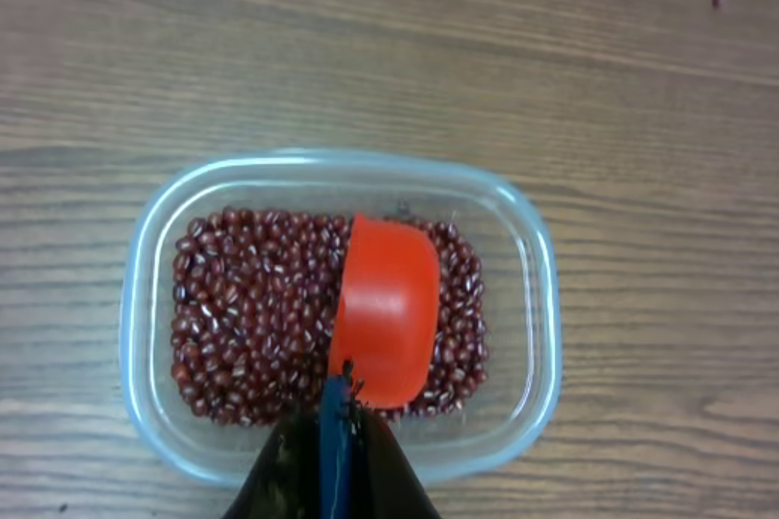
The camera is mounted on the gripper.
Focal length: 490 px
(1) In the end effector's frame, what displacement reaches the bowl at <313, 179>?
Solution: left by 1.4 cm, then up by 2.2 cm, then forward by 10.7 cm
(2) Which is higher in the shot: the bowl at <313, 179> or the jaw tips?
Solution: the bowl at <313, 179>
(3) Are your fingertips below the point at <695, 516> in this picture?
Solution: no
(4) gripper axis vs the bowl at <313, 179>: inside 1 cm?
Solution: no
